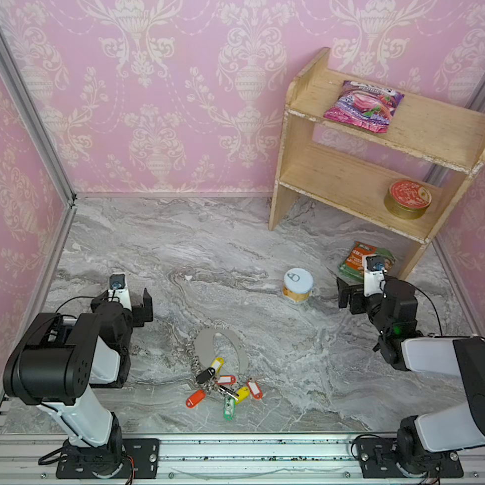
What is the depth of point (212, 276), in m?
1.034
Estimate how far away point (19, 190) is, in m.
1.000
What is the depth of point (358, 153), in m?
1.147
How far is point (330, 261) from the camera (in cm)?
106.1
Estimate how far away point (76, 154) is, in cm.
115.2
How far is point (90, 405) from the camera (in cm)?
59.3
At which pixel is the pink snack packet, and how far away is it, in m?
(370, 108), 0.758 m
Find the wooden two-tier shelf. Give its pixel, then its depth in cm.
(408, 204), 86.6 cm
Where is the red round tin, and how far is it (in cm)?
(405, 199), 87.6 cm
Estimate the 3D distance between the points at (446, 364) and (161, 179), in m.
0.937
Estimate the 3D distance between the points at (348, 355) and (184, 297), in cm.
43.8
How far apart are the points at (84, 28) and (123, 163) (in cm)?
40.5
